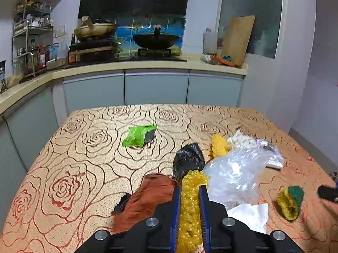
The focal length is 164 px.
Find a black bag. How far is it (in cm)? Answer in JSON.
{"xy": [188, 161], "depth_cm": 23.2}
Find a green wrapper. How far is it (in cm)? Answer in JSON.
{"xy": [138, 135], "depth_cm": 30.0}
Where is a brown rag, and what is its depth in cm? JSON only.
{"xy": [145, 201], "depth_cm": 15.2}
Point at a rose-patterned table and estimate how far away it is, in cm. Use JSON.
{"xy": [55, 161], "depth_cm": 23.9}
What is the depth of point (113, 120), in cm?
39.0
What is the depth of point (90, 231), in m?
0.155
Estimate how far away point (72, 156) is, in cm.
25.7
